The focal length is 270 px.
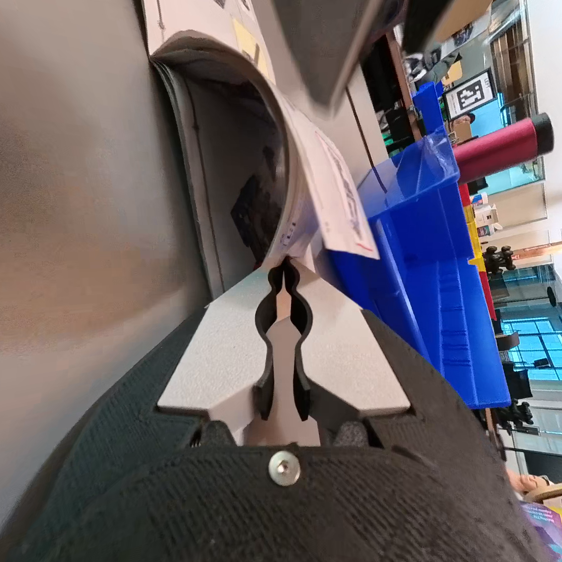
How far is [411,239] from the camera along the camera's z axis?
45.0 cm

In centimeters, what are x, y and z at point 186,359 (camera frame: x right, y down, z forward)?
(-2.7, 2.2, 7.6)

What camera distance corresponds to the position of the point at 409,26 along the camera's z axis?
67 mm

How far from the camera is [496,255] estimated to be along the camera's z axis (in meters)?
1.946

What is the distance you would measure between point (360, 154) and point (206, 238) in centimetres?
33.8

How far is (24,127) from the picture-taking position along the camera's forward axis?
0.266 feet

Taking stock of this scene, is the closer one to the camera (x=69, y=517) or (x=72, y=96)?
(x=69, y=517)

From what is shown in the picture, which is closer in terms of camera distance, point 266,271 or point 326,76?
point 326,76

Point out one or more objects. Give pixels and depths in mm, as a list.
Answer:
- maroon flask [503, 143]: 385 mm
- booklet [310, 171]: 96 mm
- bench [69, 205]: 86 mm
- blue bin [448, 274]: 414 mm

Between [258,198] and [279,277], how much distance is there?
0.059 metres

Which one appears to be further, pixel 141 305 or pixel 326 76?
pixel 141 305

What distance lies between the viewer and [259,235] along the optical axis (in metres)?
0.155

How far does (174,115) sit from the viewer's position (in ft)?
0.419

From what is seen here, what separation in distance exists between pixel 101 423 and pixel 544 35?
795.0 centimetres

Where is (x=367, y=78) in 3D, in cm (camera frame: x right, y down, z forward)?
(45.2, -106.3, 140.1)

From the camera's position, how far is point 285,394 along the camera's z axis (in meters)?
0.153

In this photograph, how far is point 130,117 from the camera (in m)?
0.109

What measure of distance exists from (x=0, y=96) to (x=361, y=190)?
0.975ft
